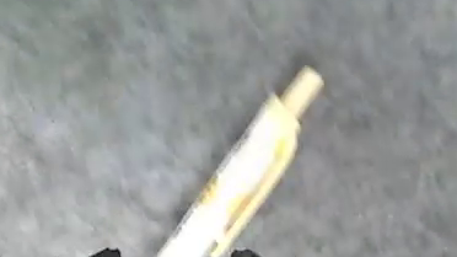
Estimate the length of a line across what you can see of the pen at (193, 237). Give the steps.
Physical size ≈ 1.6 cm
Opposite edges: (178, 226), (220, 256)
Size in the image = √((220 − 178)² + (256 − 226)²) = 52 px
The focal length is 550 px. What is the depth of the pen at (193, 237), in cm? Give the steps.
Depth = focal length × physical size / size in the image = 550 × 1.6 / 52 = 16.9 cm
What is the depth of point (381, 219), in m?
0.164
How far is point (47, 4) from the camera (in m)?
0.143
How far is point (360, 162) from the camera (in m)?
0.157
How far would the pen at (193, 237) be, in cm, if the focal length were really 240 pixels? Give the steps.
Depth = focal length × physical size / size in the image = 240 × 1.6 / 52 = 7.4 cm
